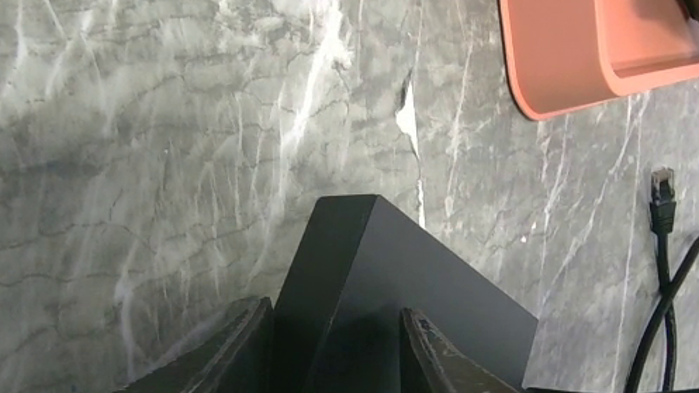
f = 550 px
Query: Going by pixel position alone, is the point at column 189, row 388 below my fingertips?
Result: yes
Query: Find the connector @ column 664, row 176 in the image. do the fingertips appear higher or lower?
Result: lower
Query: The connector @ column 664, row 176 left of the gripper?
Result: no
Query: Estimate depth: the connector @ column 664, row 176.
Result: around 374 millimeters
